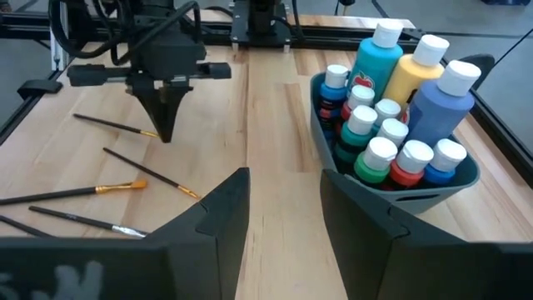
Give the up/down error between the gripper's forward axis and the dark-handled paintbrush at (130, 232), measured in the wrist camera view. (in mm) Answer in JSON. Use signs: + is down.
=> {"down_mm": 130}
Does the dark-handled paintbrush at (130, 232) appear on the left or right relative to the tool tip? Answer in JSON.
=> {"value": "left"}
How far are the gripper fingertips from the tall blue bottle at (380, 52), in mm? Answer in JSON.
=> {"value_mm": 263}
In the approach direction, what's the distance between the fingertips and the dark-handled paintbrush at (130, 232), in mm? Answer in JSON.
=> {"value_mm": 146}
